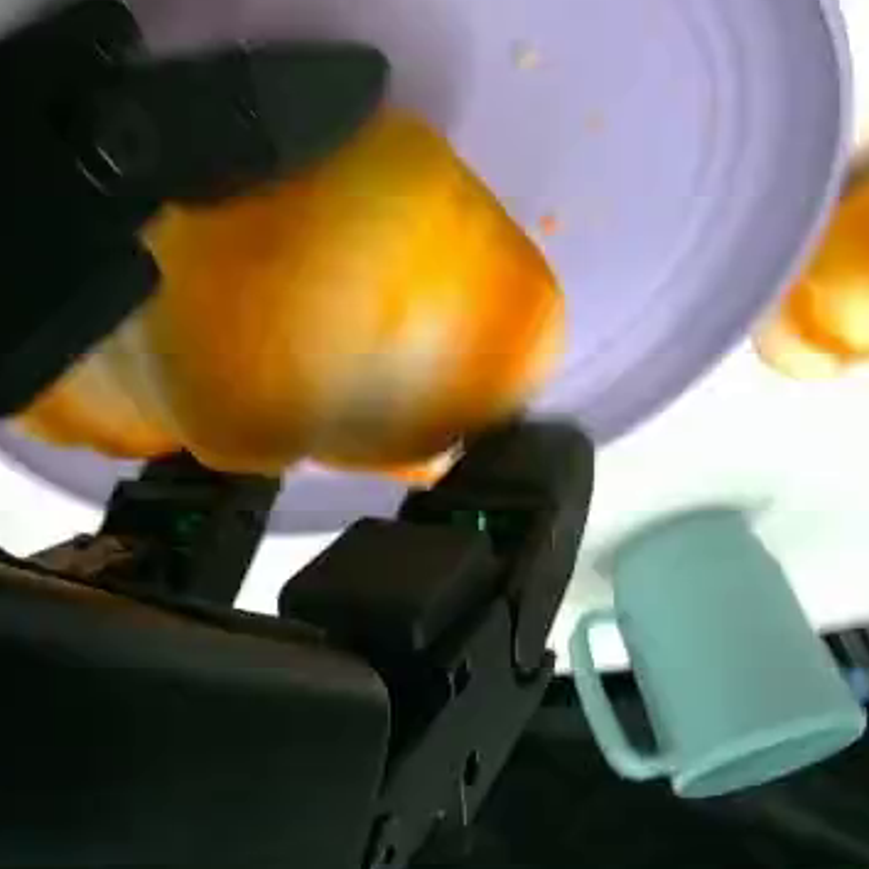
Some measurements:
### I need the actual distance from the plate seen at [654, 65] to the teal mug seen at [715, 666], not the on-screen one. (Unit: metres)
0.242

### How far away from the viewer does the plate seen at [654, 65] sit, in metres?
0.196

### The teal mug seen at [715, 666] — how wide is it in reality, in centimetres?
9.6

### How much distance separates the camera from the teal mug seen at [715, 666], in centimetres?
36.3

